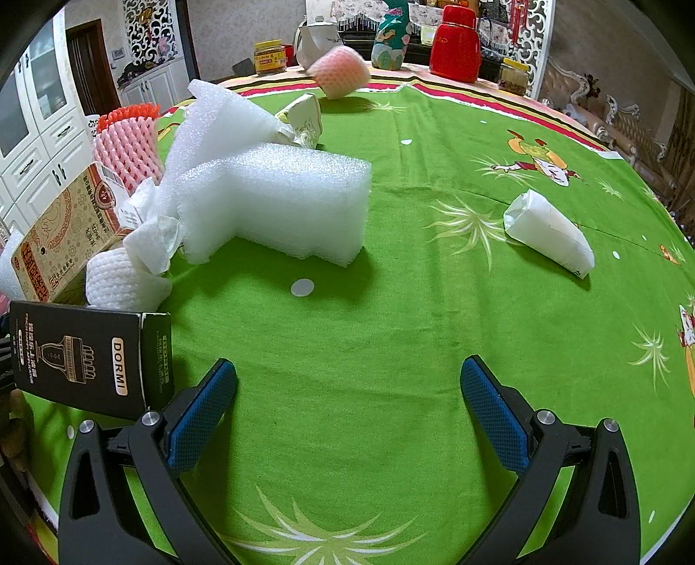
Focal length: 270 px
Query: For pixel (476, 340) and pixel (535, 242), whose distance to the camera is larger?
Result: Pixel (535, 242), I'd say.
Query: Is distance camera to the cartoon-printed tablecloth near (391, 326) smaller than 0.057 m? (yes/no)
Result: no
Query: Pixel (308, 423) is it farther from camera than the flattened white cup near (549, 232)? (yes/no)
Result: no
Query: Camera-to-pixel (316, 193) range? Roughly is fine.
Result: Depth: 0.11 m.
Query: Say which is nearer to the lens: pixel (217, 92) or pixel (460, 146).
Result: That's pixel (217, 92).
